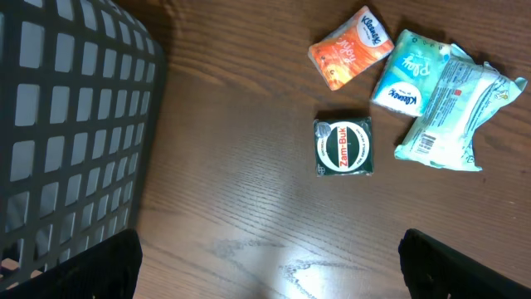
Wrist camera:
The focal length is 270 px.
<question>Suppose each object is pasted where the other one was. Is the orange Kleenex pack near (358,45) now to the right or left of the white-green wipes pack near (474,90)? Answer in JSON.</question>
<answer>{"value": "right"}</answer>
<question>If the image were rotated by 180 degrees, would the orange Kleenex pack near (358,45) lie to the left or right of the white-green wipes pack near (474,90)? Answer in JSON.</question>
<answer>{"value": "right"}</answer>
